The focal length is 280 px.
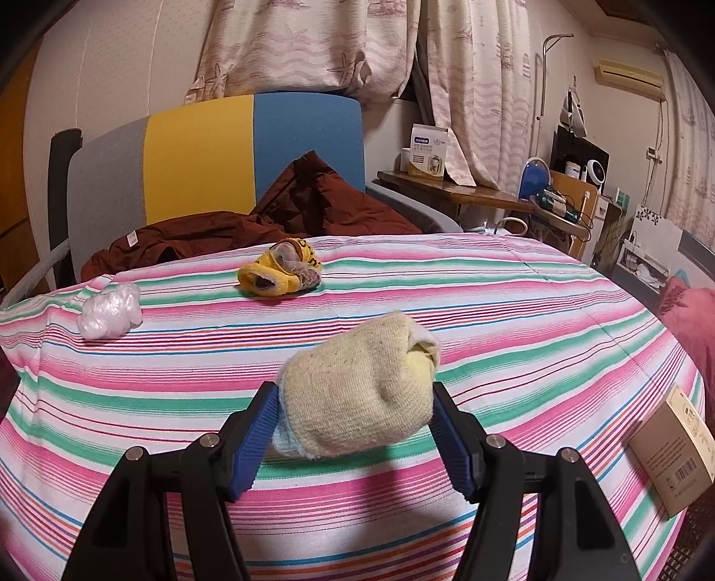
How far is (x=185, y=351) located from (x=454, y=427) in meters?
0.199

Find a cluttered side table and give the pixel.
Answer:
(492, 192)

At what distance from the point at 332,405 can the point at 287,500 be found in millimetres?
63

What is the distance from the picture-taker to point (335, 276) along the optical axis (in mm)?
299

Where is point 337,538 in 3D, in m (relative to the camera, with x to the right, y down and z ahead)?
(-0.006, 0.104, 0.094)

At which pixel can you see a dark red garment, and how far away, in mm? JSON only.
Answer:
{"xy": [313, 206], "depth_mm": 693}

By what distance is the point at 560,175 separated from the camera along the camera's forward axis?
1.389 meters

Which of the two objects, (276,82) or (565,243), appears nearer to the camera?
(276,82)

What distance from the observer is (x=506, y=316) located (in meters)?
0.255

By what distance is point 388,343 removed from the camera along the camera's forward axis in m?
0.108

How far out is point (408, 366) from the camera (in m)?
0.102

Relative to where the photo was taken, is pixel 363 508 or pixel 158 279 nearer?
pixel 363 508

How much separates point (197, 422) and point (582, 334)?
0.375 meters

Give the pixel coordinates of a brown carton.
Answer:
[670,452]

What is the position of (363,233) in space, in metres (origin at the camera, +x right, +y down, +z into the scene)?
(0.029, -0.185, 0.627)

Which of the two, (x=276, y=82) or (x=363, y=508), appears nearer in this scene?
(x=363, y=508)

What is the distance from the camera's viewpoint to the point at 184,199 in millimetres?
694

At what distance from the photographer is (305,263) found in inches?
9.91

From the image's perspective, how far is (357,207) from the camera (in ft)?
2.156

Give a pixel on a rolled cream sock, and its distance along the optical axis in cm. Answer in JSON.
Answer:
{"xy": [358, 393], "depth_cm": 10.0}

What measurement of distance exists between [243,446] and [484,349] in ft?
0.662
